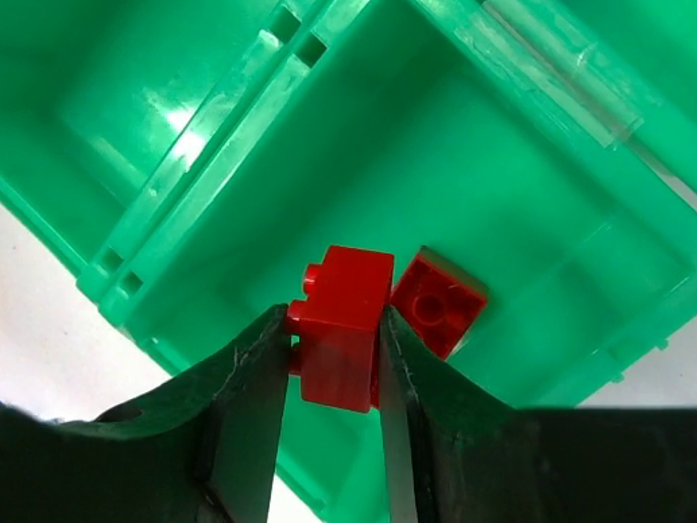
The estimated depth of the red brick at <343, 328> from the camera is 13.0 centimetres.
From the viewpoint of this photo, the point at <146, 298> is 16.7 centimetres away.
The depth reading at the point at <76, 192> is 23.1 centimetres.
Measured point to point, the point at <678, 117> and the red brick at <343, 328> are 9.2 centimetres apart.
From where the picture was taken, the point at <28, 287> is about 27.7 centimetres away.
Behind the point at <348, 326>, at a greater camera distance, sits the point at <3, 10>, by 6.4 centimetres.
